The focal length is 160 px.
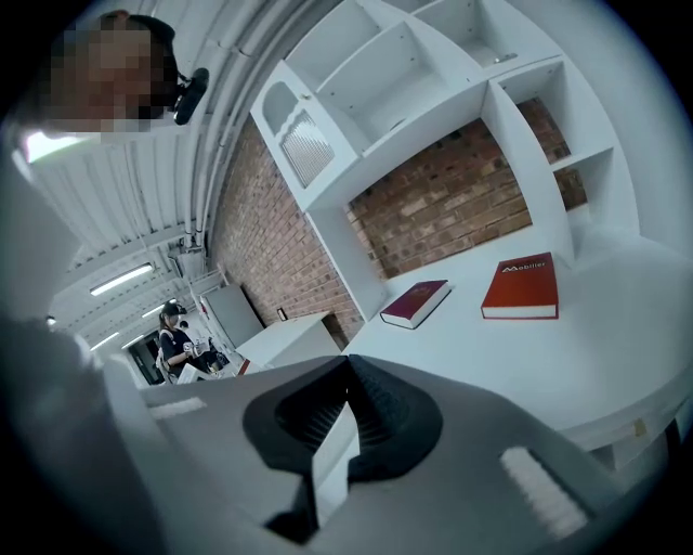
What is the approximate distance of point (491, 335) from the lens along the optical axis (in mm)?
262

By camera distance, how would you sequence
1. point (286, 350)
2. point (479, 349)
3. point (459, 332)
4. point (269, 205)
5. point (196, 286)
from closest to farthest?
point (479, 349) → point (459, 332) → point (286, 350) → point (269, 205) → point (196, 286)

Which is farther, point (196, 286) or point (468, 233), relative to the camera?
point (196, 286)

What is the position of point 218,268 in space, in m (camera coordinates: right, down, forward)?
(-2.473, -0.097, 2.622)

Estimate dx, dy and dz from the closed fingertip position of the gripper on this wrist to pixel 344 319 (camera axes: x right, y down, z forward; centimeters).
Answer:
(-2.1, 28.5, 107.2)

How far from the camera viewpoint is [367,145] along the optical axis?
0.509m

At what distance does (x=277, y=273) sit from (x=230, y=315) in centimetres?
115.0

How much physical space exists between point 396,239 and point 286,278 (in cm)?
102.8

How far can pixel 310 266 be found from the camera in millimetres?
1167

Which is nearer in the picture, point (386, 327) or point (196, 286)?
point (386, 327)

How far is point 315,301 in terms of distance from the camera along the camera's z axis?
50.79 inches

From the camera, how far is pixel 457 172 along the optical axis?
0.510 m

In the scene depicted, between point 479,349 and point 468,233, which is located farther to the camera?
point 468,233

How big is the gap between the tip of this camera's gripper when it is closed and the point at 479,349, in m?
0.317

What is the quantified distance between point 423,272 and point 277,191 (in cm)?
109.6

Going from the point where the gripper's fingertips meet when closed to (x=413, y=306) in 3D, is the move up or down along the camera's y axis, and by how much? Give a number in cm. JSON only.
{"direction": "down", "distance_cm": 4.9}

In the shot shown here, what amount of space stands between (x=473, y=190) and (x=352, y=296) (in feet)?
2.099

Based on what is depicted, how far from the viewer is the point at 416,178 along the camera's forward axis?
603 millimetres

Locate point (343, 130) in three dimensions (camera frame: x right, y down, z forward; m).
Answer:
(-0.015, -0.438, 0.408)

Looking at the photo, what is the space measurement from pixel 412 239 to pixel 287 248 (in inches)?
36.66

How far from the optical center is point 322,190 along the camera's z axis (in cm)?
50.8

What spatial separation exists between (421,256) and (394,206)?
26.2 cm

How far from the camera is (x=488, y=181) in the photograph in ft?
1.502

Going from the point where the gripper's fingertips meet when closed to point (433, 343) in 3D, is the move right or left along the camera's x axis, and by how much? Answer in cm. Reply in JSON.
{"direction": "right", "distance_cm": 21.0}

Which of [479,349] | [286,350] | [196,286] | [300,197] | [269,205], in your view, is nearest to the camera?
[479,349]

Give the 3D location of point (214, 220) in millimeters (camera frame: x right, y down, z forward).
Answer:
(-1990, -786, 1975)

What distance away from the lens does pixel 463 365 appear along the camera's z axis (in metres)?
0.245
